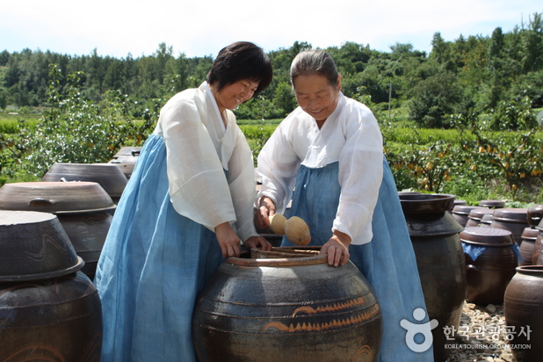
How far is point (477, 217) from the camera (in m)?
6.188
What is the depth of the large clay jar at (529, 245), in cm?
514.1
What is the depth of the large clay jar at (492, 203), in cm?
757.2
